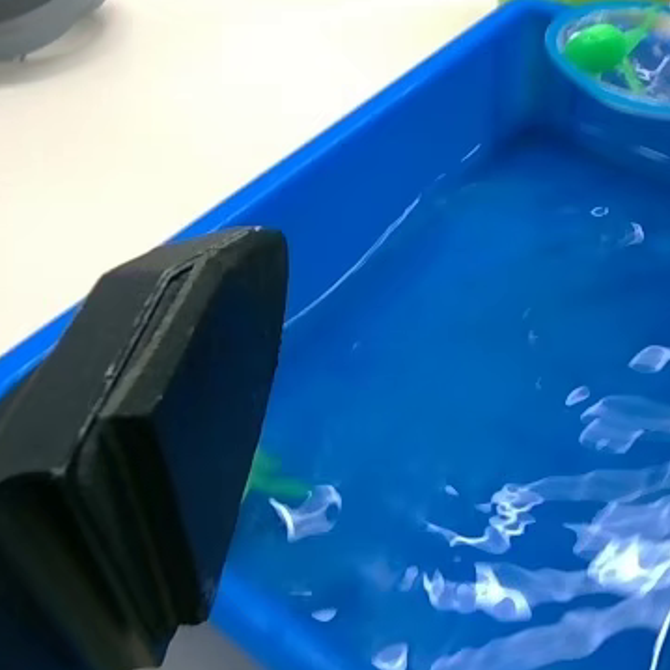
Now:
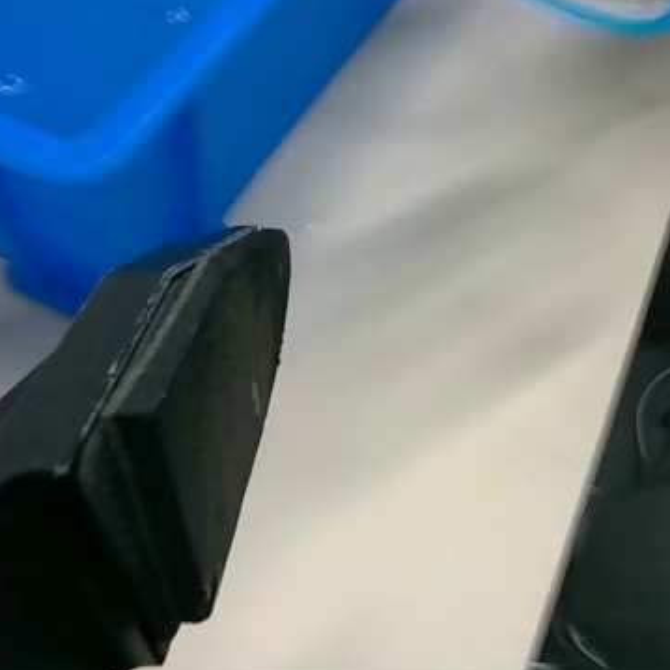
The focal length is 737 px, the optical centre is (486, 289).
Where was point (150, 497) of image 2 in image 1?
on the gripper
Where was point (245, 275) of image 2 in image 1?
on the gripper
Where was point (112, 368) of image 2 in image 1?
on the gripper
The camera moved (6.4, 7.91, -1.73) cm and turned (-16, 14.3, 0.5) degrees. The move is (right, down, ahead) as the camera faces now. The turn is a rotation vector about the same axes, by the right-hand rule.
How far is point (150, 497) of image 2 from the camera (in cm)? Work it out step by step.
In image 1: it moves with the camera, so can't triangulate
Depth ≈ 6.0 cm
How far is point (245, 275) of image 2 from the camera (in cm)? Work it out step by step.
In image 1: it moves with the camera, so can't triangulate
Depth ≈ 7.7 cm
